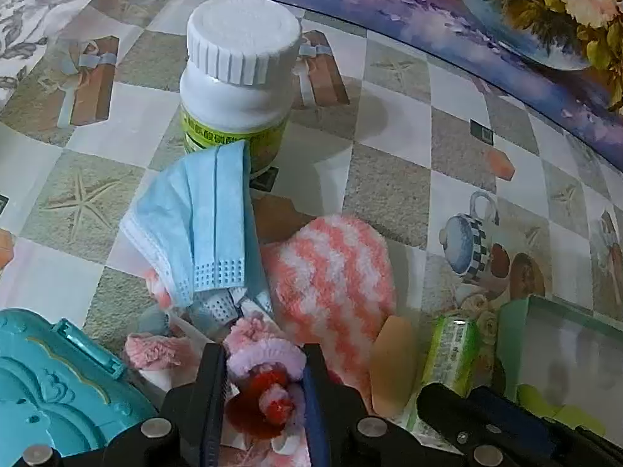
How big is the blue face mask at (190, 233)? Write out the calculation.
Real span ≈ 8.5 cm
Opposite edges: (179, 158), (204, 328)
Span in pixels = √((204 − 179)² + (328 − 158)²) = 172 px
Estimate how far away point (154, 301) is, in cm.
20.5
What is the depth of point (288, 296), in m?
0.178
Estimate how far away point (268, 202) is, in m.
0.235
